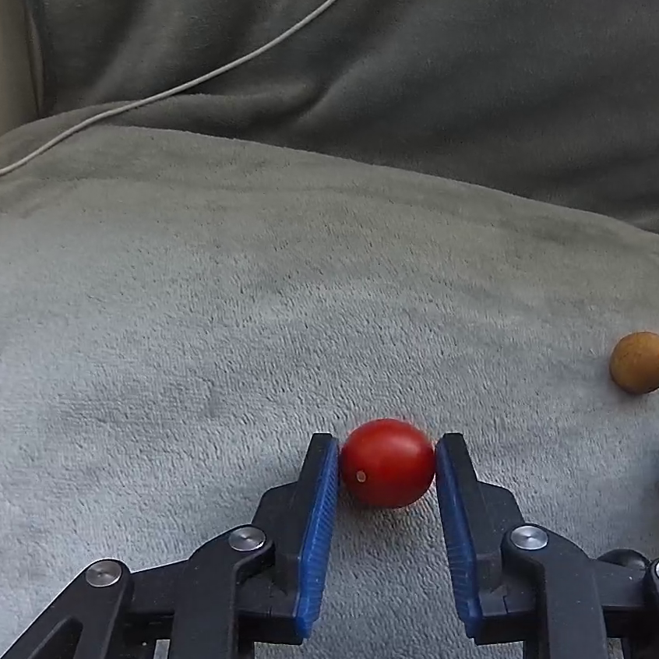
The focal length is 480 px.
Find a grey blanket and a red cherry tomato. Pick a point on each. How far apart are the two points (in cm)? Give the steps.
Grey blanket: pixel (164, 314), depth: about 14.8 cm
Red cherry tomato: pixel (388, 463), depth: about 11.7 cm
Gap across the image: about 8.4 cm
Depth gap = 14.8 - 11.7 = 3.1 cm
Total distance = sqrt(gap across the image^2 + depth gap^2) = sqrt(8.4^2 + 3.1^2) = 9.0 cm
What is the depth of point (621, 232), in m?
0.24
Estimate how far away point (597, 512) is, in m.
0.14
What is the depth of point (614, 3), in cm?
18.7
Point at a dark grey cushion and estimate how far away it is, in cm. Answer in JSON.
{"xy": [476, 41], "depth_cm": 21.1}
